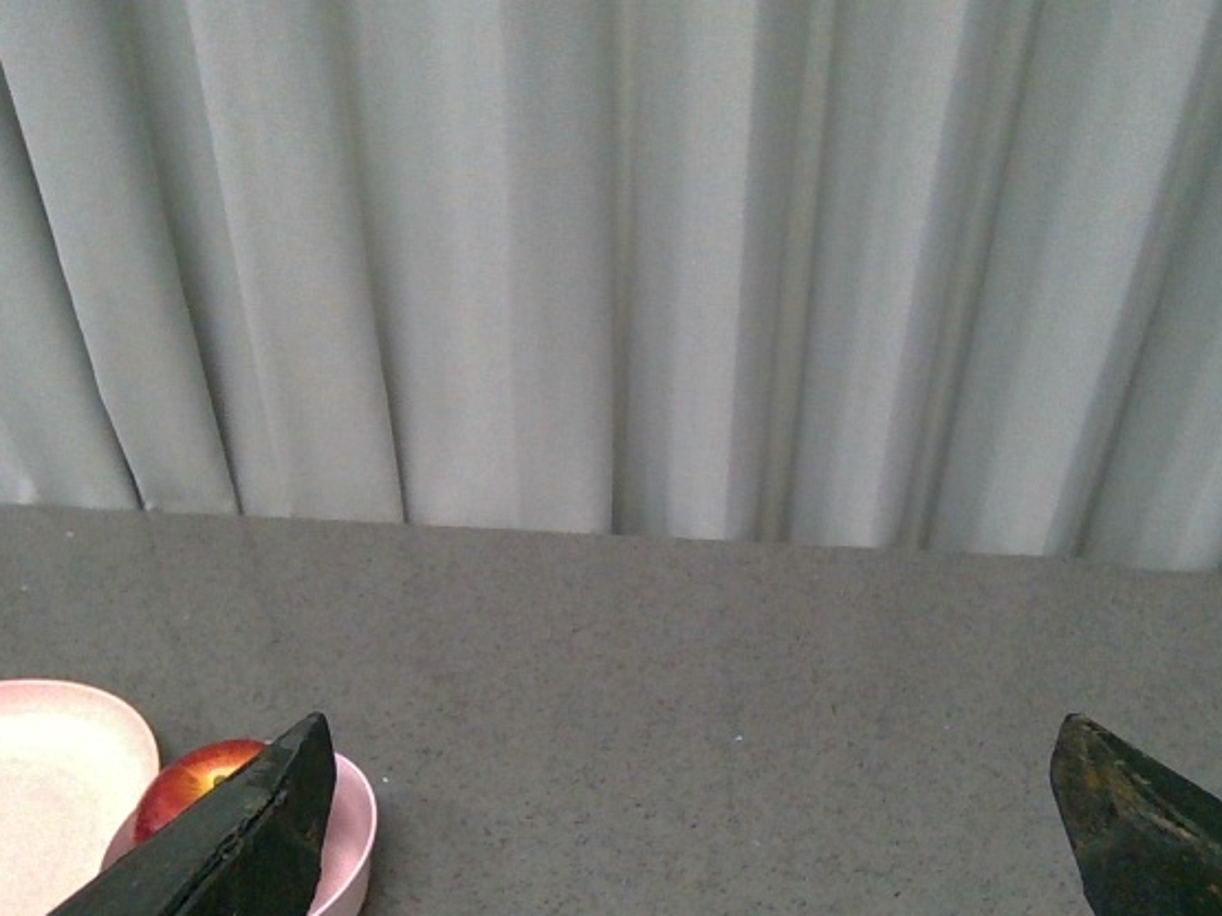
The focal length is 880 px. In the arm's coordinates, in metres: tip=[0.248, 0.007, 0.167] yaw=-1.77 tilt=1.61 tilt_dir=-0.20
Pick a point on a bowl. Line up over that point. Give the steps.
Bowl: pixel (344, 846)
Spot straight below the gripper: below the picture
Error right in the picture: about -0.141 m
Error up in the picture: about 0.227 m
Picture right, in the arm's axes = (cos(yaw), sin(yaw)) = (cos(-1.77), sin(-1.77)) = (-0.198, -0.980)
Picture up, in the arm's axes = (-sin(yaw), cos(yaw)) = (0.980, -0.198)
Move = error right * picture right + error up * picture up = -0.141 * (-0.198, -0.980) + 0.227 * (0.980, -0.198) = (0.250, 0.093) m
New position = tip + move = (0.248, 0.007) + (0.250, 0.093) = (0.498, 0.100) m
Length of the move = sqrt(0.250^2 + 0.093^2) = 0.267 m
Lined up before the move (within 0.02 m)? 0.267 >= 0.02, so no
